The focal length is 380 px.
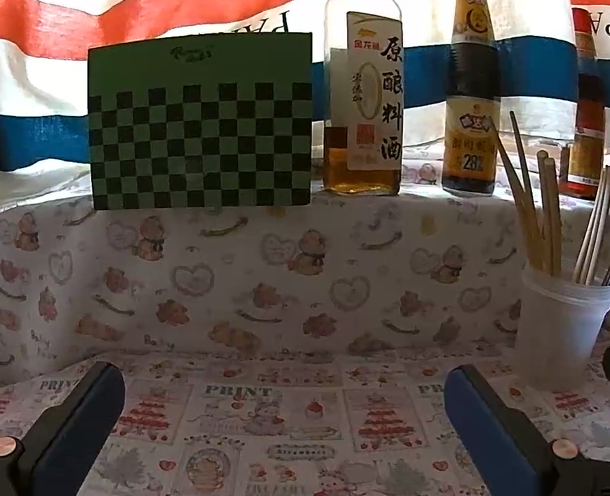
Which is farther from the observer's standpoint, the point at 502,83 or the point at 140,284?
the point at 502,83

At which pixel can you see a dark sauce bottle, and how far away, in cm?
[470,96], 33.5 cm

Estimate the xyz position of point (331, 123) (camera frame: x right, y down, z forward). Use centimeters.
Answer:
(2.4, -10.7, 31.6)

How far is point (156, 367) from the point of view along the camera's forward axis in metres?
0.310

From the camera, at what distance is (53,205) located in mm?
290

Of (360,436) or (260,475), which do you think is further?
(360,436)

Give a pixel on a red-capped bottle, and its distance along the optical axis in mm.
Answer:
(587, 108), 355 mm

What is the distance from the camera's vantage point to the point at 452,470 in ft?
0.664

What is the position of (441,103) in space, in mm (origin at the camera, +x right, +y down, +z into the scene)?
(147, -154, 367)

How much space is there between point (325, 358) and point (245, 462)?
0.145 meters

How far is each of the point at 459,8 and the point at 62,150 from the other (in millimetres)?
433

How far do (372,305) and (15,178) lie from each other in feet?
1.231

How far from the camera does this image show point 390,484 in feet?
0.643

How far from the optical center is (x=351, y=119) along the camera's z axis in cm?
30.4

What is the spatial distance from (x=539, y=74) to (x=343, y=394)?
0.356m

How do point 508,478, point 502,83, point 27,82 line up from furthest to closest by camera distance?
1. point 502,83
2. point 27,82
3. point 508,478

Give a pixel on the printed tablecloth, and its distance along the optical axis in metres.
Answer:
[284, 462], 0.215 metres

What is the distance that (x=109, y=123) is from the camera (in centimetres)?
25.0

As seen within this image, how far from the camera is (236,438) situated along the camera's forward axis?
0.768 ft

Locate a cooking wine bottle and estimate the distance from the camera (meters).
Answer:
(364,77), 0.295 meters

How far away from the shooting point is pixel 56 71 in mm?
286

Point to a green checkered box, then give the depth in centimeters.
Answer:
(200,124), 25.9 centimeters
